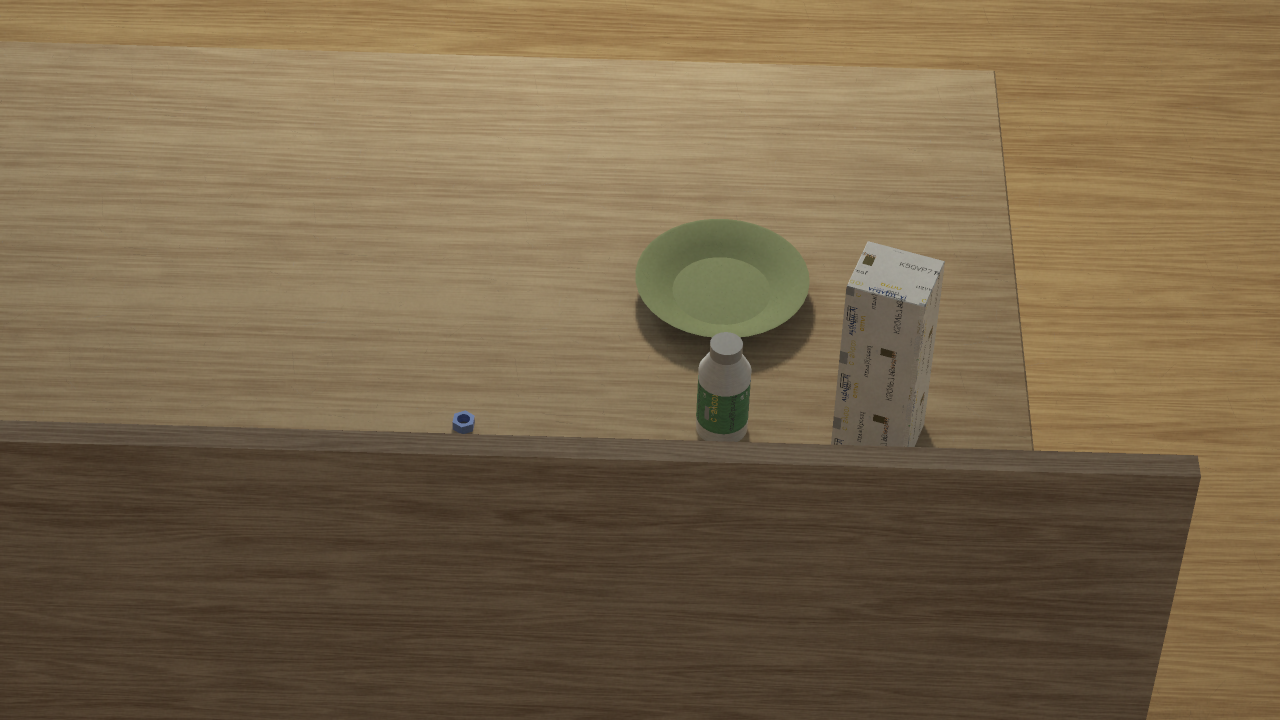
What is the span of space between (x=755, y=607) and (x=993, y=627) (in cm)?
17.2

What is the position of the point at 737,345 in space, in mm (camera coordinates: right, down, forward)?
(89, -13, 2744)

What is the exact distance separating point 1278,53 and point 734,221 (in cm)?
150.9

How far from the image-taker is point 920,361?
8.860 feet

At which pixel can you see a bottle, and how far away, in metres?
[723,390], 2.754 metres

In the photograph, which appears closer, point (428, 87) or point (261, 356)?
point (261, 356)

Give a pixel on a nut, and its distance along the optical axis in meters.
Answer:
(463, 418), 2.817 meters

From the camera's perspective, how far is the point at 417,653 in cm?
218.8

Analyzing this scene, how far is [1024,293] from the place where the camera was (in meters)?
3.872

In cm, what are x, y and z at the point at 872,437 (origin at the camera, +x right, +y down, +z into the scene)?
(21.5, 7.2, 277.3)

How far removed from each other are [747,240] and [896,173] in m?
0.199

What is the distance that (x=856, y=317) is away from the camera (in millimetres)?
2677

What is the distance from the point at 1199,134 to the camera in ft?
13.469

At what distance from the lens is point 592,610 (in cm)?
215.1

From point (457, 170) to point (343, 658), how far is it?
0.972 meters

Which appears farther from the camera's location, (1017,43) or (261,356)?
(1017,43)

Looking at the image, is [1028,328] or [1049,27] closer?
[1028,328]

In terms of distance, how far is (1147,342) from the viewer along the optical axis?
381.3 cm

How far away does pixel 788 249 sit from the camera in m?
2.969
